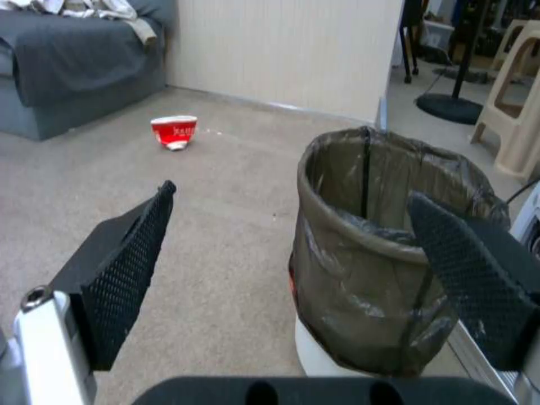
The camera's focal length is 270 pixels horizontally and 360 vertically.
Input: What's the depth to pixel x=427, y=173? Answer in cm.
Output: 42.0 centimetres
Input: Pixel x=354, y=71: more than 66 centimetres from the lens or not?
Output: yep
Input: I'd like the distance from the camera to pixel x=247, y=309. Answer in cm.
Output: 49.7 centimetres
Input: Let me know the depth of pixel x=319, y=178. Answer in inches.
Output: 17.5 inches
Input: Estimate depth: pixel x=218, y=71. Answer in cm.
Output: 145.5 centimetres
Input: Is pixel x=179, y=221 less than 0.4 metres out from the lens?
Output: nope
